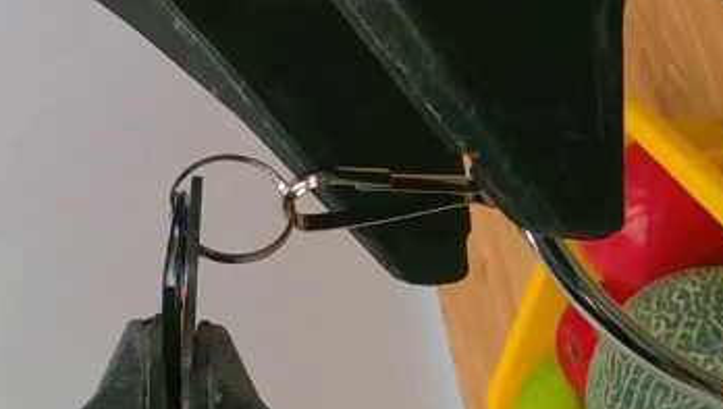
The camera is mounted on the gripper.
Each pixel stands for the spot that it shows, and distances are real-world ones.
the spot at pixel (x=221, y=227) ↔ the spot at pixel (x=177, y=389) distance:
708 mm
the spot at pixel (x=559, y=117) ↔ the spot at pixel (x=697, y=210) distance:
354 mm
the spot at pixel (x=113, y=295) ↔ the spot at pixel (x=431, y=237) distance:
658 mm
the spot at pixel (x=177, y=389) depth (from camera):
112 mm
the spot at pixel (x=697, y=210) depth estimate:
446 mm
measured depth of the spot at pixel (x=113, y=295):
759 mm
